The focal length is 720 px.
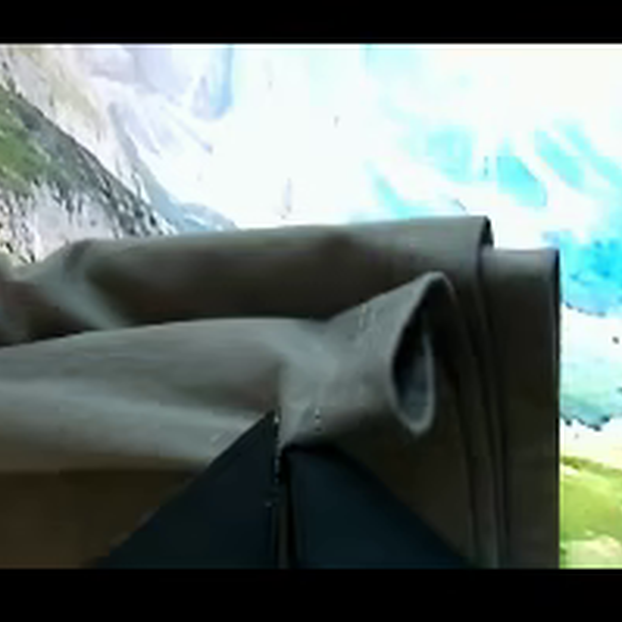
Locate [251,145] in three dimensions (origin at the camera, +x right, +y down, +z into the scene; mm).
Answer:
(-19, -52, 227)

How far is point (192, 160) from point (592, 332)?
0.13 m

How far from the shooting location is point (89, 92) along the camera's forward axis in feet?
0.82

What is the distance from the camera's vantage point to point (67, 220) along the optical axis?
0.26m

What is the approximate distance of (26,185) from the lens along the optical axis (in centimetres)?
26.7

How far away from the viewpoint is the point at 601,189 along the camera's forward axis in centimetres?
18.8

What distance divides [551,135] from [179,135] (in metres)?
0.12

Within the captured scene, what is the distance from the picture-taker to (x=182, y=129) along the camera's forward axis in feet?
0.78

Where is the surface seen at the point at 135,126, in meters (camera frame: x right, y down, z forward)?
(-0.059, -0.063, 0.244)

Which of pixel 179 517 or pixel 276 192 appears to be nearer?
pixel 179 517

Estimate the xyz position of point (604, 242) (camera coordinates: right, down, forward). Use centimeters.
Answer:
(7.5, -1.7, 18.9)

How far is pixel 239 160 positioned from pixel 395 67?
2.20 inches

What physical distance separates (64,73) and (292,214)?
0.332 ft

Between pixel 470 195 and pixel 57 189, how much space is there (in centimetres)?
15.0

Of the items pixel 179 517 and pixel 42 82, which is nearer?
pixel 179 517

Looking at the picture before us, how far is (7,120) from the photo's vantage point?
266 millimetres

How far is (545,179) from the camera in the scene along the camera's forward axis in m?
0.19

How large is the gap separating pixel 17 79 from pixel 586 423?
22.3cm

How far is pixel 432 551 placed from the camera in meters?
0.10

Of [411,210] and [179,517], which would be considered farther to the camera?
[411,210]

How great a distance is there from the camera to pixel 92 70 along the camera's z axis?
0.25 meters
